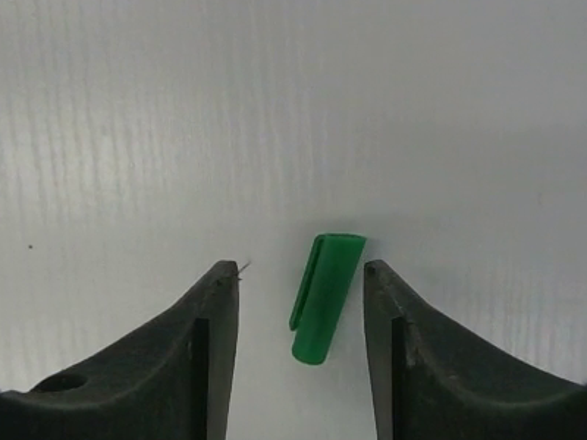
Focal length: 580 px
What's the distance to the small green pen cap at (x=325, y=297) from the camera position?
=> 17.1 centimetres.
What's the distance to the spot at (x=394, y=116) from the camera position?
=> 16.8 centimetres.
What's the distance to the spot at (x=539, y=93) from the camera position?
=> 16.2 centimetres.
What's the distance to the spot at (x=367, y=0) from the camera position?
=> 16.3 centimetres.
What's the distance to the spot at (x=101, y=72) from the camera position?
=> 17.5 centimetres.
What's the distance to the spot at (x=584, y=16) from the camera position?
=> 15.7 centimetres.
